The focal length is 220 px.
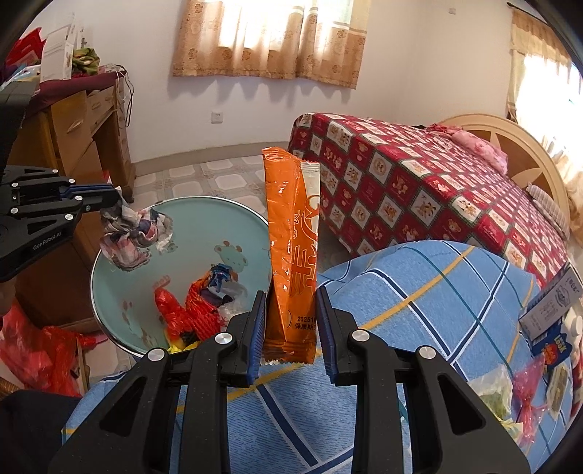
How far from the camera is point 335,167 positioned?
83.8cm

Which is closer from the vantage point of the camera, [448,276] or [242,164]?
[448,276]

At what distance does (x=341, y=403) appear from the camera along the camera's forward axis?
0.388 feet

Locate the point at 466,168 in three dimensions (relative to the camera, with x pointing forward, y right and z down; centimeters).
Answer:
(80.0, 86.8, -34.6)

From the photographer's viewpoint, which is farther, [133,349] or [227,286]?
[227,286]

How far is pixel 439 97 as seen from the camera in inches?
67.43

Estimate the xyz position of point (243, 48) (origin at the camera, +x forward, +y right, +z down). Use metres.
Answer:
(1.050, -0.293, -1.245)

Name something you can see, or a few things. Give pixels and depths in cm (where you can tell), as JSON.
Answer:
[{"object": "round light-blue trash bin", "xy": [120, 292], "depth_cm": 22.3}, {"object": "crumpled wrapper", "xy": [131, 233], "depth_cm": 18.3}, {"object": "tall orange snack packet", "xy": [292, 248], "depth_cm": 11.4}, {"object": "white carton", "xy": [550, 306]}, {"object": "blue plaid tablecloth", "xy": [419, 292], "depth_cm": 20.2}, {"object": "red bag", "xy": [47, 350]}]

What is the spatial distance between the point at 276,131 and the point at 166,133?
904 millimetres

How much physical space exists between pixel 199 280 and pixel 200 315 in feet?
0.203

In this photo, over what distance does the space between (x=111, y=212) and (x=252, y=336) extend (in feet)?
0.640

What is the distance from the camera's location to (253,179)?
149.9cm

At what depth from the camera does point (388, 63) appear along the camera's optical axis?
5.390 ft

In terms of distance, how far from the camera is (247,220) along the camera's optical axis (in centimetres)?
28.6

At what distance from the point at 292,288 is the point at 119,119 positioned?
1396 millimetres

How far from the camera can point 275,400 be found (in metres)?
0.120

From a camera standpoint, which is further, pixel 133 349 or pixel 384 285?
pixel 384 285

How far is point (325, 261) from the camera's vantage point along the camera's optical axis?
1.043m
